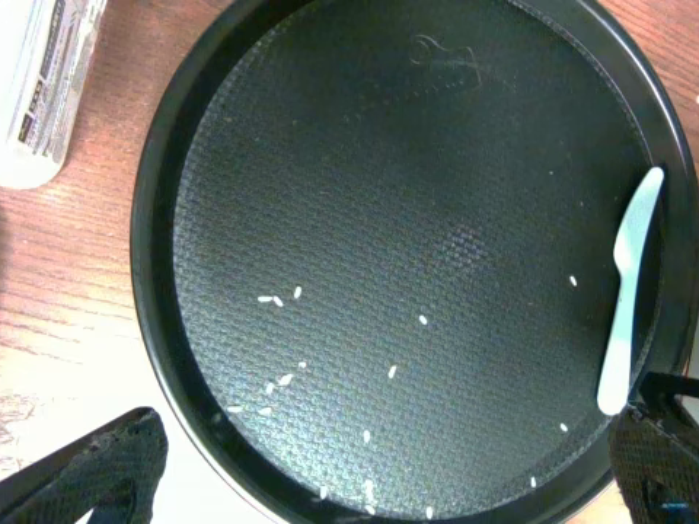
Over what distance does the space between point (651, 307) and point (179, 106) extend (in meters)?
0.33

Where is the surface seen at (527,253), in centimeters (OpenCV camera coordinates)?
(11.5, -0.5, 29.5)

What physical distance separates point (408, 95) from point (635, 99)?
171mm

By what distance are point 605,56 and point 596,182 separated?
8.7cm

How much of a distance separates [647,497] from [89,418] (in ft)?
0.78

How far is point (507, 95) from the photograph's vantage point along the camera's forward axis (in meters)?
0.29

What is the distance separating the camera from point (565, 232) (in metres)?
0.30

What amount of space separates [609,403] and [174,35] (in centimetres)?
34.7

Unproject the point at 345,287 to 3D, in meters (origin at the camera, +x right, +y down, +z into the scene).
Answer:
(-0.001, 0.014, 0.265)

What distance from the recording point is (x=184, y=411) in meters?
0.23

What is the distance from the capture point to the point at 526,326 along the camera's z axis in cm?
29.5

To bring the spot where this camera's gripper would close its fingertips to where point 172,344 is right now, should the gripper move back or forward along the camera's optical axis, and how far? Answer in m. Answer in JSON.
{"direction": "forward", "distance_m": 0.140}

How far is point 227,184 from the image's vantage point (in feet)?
0.82

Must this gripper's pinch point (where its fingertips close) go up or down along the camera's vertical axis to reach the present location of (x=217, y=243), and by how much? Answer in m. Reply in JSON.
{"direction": "up", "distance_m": 0.043}

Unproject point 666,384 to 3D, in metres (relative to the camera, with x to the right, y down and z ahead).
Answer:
(0.176, 0.069, 0.247)

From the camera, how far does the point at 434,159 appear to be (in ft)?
0.92

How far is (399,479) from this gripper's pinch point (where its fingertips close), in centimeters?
20.0

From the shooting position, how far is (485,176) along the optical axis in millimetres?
288

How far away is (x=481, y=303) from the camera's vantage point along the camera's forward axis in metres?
0.29

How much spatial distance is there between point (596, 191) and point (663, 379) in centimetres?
12.9

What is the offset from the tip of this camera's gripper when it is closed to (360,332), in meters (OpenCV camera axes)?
(-0.001, 0.006, 0.172)

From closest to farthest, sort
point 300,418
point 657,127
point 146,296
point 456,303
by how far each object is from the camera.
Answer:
1. point 146,296
2. point 300,418
3. point 456,303
4. point 657,127

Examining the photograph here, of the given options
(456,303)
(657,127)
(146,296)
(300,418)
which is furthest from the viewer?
(657,127)

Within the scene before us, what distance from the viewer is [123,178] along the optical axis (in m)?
0.24

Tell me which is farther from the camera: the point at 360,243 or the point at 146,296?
the point at 360,243

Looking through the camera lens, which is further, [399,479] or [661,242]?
[661,242]

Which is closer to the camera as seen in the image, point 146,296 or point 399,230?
point 146,296
